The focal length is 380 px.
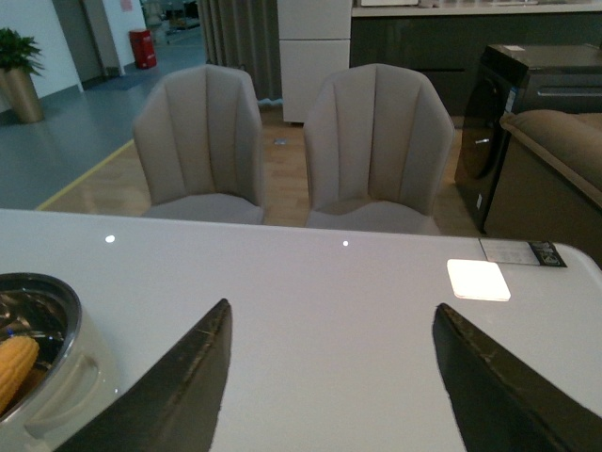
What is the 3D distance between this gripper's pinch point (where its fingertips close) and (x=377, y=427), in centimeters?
39.1

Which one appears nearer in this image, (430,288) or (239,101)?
(430,288)

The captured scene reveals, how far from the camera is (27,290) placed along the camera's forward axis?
16.64 inches

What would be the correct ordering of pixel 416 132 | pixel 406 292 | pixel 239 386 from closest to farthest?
pixel 239 386 < pixel 406 292 < pixel 416 132

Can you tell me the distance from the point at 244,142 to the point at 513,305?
881 millimetres

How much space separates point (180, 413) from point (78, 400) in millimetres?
362

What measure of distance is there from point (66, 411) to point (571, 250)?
0.823 metres

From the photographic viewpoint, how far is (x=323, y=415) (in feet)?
1.436

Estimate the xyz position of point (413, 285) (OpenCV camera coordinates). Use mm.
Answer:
(190, 94, 634)

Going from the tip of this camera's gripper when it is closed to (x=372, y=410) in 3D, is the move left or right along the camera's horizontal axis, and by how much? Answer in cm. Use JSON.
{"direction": "right", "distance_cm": 7.6}

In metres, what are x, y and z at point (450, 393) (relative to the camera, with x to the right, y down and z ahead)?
(0.035, 0.038, 0.088)

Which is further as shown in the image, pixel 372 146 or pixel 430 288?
pixel 372 146

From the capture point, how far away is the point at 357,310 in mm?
588

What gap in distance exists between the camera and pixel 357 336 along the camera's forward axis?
0.543 meters

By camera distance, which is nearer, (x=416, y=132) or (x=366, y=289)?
(x=366, y=289)

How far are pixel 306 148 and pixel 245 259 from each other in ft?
1.855

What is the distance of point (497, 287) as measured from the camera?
62.6 cm

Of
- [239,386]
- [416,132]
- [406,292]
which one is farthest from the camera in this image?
[416,132]

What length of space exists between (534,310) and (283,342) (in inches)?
15.57

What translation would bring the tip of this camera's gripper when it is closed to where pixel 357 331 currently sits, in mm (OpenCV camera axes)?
(75, 126, 450)

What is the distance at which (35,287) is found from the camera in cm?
42.2

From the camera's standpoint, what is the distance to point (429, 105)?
107.5 centimetres

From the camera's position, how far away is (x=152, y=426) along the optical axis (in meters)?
0.063

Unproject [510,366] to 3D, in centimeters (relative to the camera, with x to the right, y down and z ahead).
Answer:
(4.1, 2.7, 7.3)

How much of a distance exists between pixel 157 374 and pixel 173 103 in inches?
48.26

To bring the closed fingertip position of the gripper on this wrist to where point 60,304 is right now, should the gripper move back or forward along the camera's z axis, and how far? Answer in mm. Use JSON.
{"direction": "forward", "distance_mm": 305}

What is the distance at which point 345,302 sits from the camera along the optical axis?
60.3 centimetres
